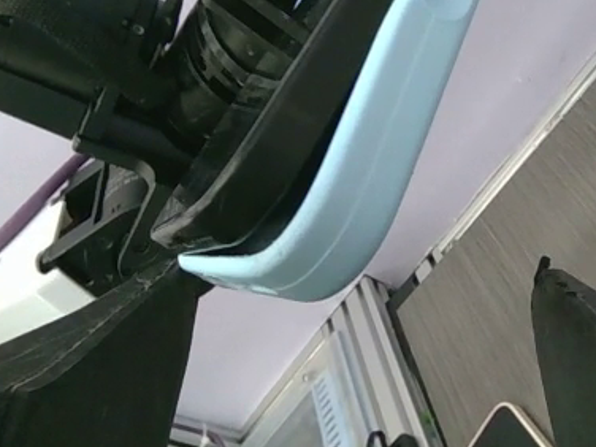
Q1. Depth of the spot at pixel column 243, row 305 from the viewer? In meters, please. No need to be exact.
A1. 0.78 metres

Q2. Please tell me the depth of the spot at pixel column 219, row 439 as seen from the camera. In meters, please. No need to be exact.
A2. 0.88 metres

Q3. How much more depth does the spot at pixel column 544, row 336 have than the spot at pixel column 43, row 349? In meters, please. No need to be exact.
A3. 0.04 metres

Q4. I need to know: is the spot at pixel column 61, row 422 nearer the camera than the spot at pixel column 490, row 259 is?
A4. Yes

